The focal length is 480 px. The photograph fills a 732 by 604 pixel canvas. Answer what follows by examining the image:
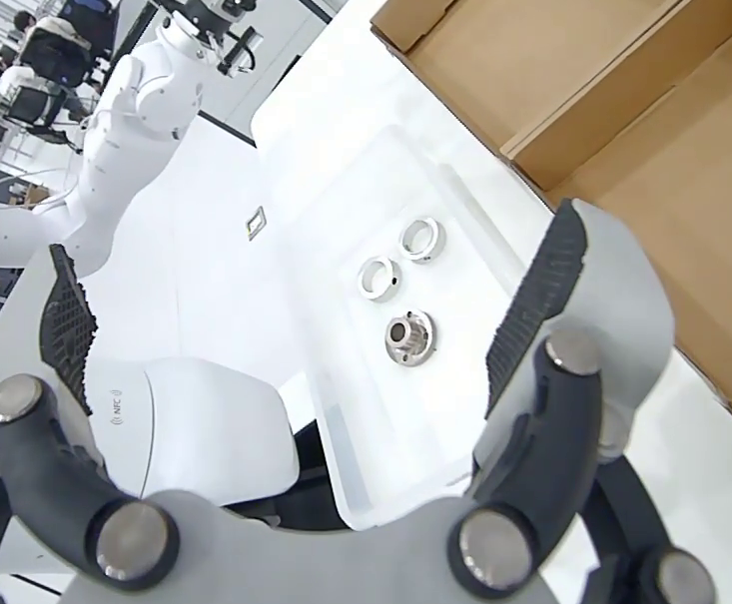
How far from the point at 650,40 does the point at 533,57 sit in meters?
0.153

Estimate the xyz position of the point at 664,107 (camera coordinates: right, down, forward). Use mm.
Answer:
(241, -155, 382)

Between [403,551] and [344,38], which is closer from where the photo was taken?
[403,551]

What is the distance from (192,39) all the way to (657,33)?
461 millimetres

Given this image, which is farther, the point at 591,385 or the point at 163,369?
the point at 163,369

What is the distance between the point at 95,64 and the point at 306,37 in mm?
3153

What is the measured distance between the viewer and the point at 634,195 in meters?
0.384

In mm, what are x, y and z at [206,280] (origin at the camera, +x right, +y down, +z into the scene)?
(-829, -97, 2332)

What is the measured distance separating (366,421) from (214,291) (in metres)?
1.896

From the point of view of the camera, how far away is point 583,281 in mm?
89

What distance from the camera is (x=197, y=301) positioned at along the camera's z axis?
7.627ft

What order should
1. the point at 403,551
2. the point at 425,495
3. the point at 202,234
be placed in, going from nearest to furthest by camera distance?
the point at 403,551
the point at 425,495
the point at 202,234

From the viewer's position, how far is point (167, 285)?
8.624 ft

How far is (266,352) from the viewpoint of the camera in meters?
1.840

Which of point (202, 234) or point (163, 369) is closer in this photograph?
point (163, 369)

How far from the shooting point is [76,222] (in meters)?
0.636

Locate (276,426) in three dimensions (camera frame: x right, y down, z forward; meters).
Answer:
(-0.118, 0.151, 0.600)

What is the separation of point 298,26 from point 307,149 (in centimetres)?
51.5

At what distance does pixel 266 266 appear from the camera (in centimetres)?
198.3

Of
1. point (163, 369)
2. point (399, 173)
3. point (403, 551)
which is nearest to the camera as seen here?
point (403, 551)

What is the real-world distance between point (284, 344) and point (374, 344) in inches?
51.42

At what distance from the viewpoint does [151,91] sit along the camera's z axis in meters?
0.512

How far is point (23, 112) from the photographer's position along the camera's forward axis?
346.6 cm
